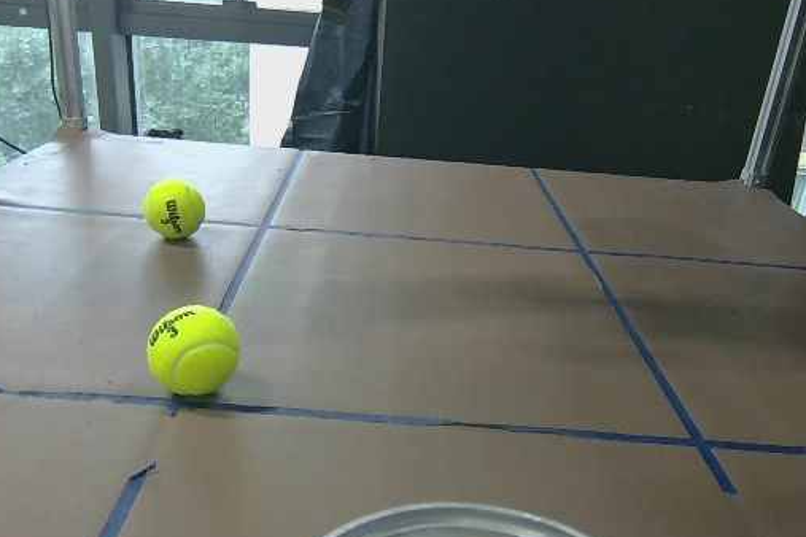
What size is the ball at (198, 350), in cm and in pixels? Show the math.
Physical span ≈ 6.5 cm
Opposite edges: (147, 350), (237, 350)
Span in the image = 237 − 147 = 90 px
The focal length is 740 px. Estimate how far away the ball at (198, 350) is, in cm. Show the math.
Distance = focal length × physical span / span in the image = 740 × 6.5 / 90 = 53.4 cm
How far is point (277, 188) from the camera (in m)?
1.07
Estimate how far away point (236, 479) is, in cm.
48.3
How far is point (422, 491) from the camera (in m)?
0.48
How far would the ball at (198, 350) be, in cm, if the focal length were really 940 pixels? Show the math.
Distance = focal length × physical span / span in the image = 940 × 6.5 / 90 = 67.9 cm
